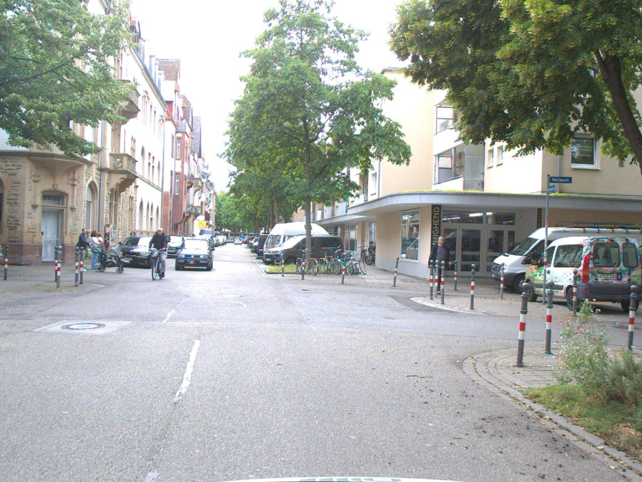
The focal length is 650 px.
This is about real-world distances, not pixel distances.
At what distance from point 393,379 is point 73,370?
356cm

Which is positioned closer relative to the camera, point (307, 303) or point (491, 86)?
point (307, 303)

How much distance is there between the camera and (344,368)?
7450mm

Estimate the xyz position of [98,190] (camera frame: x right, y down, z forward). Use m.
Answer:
(-11.14, -2.40, 32.32)

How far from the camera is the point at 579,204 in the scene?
2522 centimetres

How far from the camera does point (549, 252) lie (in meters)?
16.9

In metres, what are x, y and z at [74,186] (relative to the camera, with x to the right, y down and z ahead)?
(-11.02, -2.30, 28.93)

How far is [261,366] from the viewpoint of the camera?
24.3ft

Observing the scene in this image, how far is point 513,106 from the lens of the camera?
55.1 ft

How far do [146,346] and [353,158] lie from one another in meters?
22.1

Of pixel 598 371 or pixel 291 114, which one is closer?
pixel 598 371

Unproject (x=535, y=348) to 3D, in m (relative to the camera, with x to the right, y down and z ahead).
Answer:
(3.36, 1.60, 10.19)

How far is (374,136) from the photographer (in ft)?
98.8

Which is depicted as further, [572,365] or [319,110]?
[319,110]

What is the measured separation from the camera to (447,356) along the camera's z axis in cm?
877

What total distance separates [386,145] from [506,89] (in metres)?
14.2

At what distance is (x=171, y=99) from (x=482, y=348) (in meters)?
59.2

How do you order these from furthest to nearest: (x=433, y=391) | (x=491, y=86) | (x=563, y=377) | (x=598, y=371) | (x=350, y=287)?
(x=350, y=287)
(x=491, y=86)
(x=433, y=391)
(x=563, y=377)
(x=598, y=371)

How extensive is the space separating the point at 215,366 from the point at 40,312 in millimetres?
6243

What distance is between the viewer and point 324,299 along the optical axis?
16.2 metres

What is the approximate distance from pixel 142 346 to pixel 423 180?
3553cm

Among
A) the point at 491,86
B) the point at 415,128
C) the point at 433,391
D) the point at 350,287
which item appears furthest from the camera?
the point at 415,128

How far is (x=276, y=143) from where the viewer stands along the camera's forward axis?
33.5 meters
